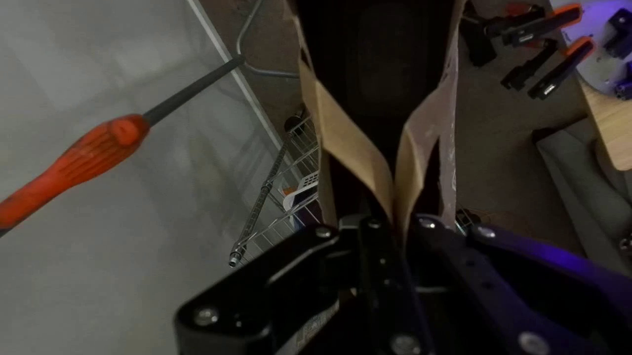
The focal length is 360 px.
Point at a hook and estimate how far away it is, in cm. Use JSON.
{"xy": [93, 158], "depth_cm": 21.6}
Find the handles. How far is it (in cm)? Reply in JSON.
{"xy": [395, 192], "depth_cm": 14.0}
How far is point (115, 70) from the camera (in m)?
0.891
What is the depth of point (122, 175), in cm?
76.8
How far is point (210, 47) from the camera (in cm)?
140.8
